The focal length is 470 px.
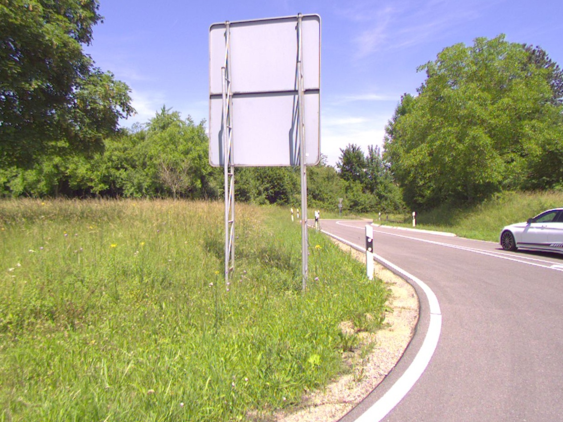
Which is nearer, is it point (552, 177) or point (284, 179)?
point (552, 177)

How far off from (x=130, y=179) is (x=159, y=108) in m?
8.08

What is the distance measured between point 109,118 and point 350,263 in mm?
9337

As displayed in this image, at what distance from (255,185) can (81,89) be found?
4483cm

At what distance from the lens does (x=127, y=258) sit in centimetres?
733

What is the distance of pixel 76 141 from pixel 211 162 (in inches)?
300

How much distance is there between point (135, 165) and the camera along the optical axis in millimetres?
46068

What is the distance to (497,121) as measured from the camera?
29.7 metres

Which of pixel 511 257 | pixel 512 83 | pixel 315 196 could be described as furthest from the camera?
pixel 315 196

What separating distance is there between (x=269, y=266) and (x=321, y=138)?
8.31ft

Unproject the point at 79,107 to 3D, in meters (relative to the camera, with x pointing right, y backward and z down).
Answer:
(-6.30, -13.91, -3.12)

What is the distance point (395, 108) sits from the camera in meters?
49.3

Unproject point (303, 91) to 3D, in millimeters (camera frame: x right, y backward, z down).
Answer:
(357, -7986, -1972)

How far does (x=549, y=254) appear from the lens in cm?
1517

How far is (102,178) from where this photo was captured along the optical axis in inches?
1703

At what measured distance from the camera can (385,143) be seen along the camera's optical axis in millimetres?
44652

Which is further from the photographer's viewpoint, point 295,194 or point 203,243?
point 295,194

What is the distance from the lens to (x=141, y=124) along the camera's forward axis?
1927 inches

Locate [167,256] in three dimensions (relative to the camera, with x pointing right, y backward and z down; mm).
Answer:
(-2061, -8223, 782)

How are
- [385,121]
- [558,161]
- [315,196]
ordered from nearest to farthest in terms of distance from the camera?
[558,161]
[385,121]
[315,196]

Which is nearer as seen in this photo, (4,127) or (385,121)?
(4,127)

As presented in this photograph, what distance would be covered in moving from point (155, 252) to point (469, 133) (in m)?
26.7

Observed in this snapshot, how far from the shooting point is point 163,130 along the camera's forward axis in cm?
4302
